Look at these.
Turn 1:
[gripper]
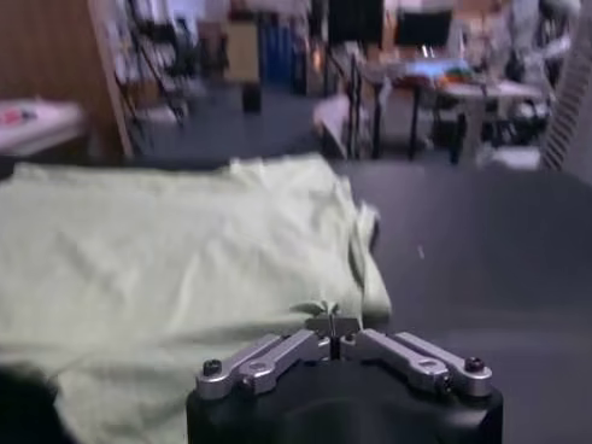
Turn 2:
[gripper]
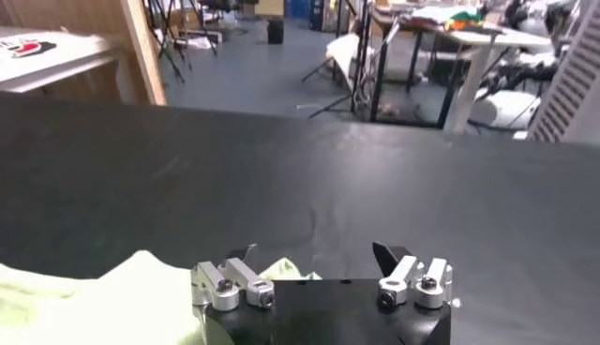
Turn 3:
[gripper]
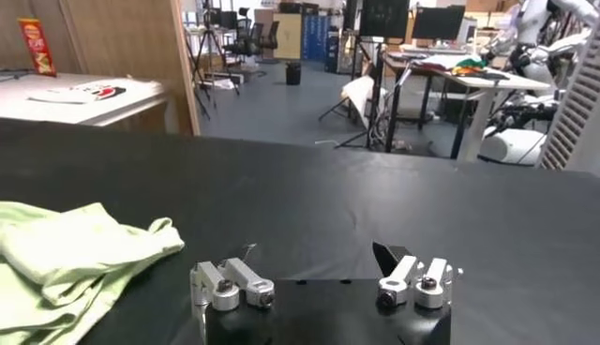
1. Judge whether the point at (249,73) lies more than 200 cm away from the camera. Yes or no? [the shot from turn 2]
Yes.
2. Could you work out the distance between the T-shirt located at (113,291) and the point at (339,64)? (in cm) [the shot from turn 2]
297.7 cm.
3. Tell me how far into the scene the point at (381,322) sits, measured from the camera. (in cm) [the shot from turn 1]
32.9 cm.
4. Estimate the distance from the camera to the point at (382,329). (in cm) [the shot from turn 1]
32.2 cm.
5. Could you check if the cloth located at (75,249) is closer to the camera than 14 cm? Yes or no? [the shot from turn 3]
No.
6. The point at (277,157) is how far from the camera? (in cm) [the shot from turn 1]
349.2 cm.
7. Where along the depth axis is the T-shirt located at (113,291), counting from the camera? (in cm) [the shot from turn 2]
22.5 cm.
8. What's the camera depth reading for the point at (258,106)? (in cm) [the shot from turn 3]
387.7 cm.
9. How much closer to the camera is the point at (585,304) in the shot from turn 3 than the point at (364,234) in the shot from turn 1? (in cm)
14.1 cm.
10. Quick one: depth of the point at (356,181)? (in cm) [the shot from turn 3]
51.5 cm.
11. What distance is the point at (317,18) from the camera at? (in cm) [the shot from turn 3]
662.7 cm.
